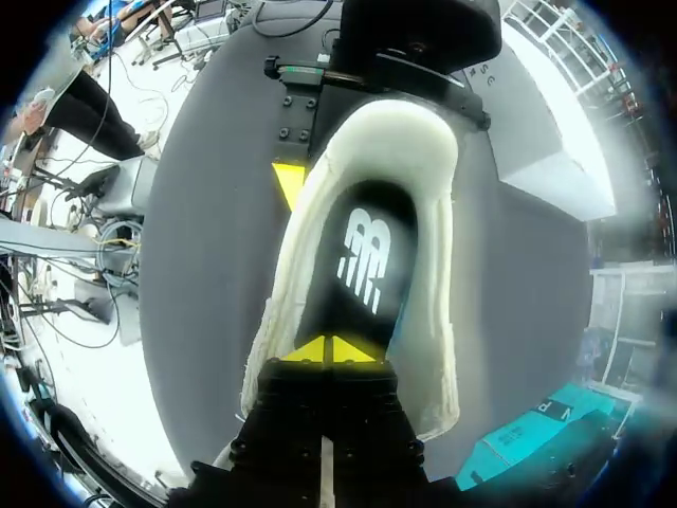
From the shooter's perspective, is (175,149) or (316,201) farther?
(175,149)

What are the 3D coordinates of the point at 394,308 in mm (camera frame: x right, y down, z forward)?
(37, 30, 126)

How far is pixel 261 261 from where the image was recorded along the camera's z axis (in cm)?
16.6

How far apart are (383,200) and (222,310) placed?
0.478 ft

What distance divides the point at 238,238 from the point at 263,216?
27 millimetres

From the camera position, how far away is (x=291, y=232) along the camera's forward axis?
9.2 cm

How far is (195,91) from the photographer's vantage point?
0.171 metres

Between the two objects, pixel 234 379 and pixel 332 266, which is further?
pixel 234 379

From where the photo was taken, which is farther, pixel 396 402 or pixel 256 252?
pixel 256 252

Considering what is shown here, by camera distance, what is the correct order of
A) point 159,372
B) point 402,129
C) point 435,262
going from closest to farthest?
point 402,129, point 435,262, point 159,372

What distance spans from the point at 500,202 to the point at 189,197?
0.312 metres

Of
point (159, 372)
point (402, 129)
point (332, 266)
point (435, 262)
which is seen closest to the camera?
point (402, 129)

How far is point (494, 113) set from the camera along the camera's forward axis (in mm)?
175

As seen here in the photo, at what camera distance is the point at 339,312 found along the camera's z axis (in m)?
0.127

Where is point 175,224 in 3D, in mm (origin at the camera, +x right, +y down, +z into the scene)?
(-140, -29, 163)

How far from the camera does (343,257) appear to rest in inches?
5.16

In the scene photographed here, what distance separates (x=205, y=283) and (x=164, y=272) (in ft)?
0.156

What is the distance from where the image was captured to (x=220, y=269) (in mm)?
164

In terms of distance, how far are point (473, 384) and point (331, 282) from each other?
7.85 inches

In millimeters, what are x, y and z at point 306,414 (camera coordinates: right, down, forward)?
(-9, 53, 62)

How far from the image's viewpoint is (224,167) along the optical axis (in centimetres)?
16.8

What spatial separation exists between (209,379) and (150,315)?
8.3 centimetres

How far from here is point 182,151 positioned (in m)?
0.166
